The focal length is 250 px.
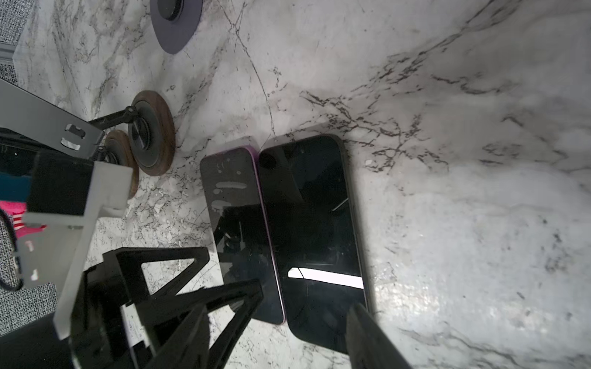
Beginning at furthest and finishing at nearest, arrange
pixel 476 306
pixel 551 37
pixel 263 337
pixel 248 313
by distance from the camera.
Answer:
pixel 263 337 → pixel 248 313 → pixel 476 306 → pixel 551 37

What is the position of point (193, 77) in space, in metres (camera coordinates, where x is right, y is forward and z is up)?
(-0.099, 0.231, 0.097)

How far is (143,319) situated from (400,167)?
156 millimetres

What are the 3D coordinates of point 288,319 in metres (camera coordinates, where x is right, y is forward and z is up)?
(-0.007, 0.204, -0.102)

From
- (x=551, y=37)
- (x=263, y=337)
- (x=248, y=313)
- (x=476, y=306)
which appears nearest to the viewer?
(x=551, y=37)

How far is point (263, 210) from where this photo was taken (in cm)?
19.8

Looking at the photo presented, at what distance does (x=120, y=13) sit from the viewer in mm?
280

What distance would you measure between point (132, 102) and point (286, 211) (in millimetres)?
241

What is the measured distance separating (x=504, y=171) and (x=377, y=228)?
0.068 metres

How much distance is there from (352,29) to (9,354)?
25.2 cm

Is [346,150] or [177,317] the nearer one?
[177,317]

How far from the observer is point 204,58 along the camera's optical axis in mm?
219

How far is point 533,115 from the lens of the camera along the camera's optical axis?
11.9 centimetres

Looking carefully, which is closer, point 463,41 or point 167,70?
point 463,41

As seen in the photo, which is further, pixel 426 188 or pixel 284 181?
pixel 284 181

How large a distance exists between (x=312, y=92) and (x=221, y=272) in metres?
0.178

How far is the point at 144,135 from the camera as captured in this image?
0.876ft

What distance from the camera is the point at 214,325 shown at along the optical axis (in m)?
0.274

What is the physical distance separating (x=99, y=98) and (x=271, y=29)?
317mm

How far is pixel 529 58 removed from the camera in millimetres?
117

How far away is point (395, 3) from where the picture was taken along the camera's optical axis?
0.454 feet

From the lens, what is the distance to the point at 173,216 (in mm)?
284

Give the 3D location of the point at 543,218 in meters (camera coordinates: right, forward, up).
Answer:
(0.113, 0.124, -0.014)
